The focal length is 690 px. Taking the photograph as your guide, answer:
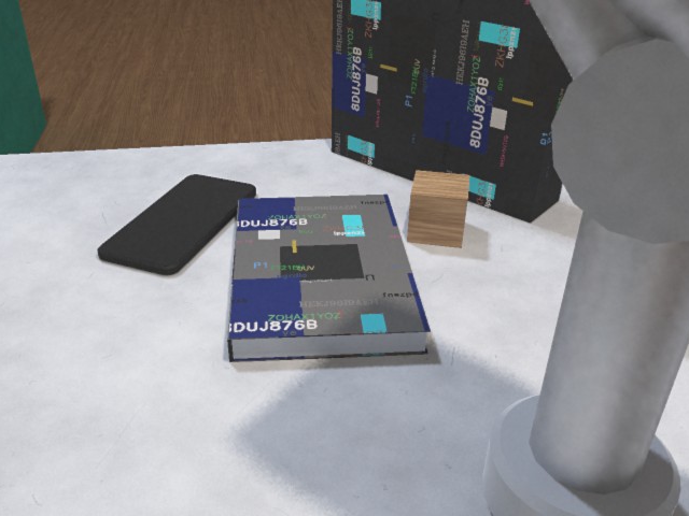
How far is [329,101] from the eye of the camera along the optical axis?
2.53m

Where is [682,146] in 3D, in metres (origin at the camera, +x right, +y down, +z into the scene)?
(0.099, -0.033, 0.207)

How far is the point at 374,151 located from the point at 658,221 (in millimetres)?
441

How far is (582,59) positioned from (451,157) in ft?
1.21

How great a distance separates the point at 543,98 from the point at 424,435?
278 millimetres

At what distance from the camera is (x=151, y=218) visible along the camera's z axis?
0.55 m

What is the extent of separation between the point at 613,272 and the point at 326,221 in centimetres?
30.3

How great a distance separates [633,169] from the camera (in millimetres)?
218

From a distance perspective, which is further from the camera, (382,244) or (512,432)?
(382,244)

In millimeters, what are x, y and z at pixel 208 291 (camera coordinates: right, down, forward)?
(-96, 24, 481)

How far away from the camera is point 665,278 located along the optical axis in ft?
0.79

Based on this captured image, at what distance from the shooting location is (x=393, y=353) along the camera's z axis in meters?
0.43

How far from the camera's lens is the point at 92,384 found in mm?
400

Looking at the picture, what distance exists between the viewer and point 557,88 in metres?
0.51

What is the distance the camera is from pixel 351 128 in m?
0.65

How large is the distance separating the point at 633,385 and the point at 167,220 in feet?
1.26

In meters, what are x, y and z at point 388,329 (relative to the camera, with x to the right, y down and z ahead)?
(0.026, 0.043, 0.420)

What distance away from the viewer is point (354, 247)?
499 millimetres

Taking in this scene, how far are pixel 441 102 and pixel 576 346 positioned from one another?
1.129 feet
